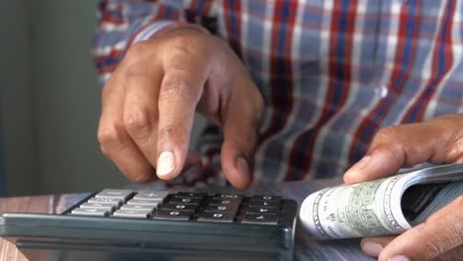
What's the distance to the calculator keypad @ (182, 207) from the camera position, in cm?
51.2 cm.
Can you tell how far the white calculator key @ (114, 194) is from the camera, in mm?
549 mm.
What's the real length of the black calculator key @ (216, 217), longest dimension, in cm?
1.7 cm.
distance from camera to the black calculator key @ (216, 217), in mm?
492 mm.
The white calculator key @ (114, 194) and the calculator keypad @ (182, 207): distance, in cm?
5.4 cm.
